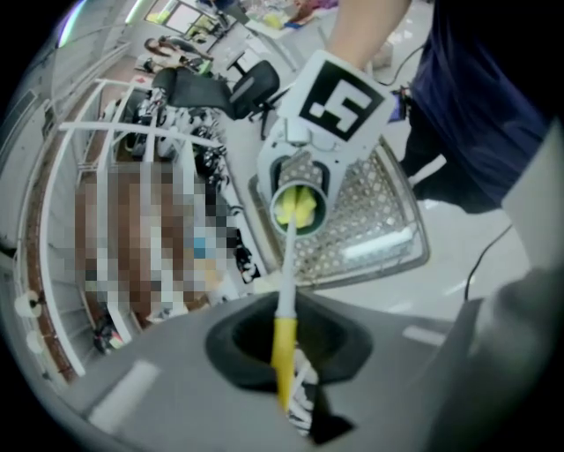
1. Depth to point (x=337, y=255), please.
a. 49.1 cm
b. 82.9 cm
a. 49.1 cm
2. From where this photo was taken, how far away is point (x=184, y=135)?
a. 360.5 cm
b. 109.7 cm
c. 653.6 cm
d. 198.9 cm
b. 109.7 cm
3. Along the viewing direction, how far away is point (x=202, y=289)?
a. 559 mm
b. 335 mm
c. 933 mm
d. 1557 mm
c. 933 mm
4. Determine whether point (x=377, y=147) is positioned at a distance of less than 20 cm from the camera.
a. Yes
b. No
b. No
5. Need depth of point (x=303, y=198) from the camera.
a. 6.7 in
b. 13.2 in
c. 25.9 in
a. 6.7 in
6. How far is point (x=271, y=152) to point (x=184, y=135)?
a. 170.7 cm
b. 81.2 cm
a. 170.7 cm
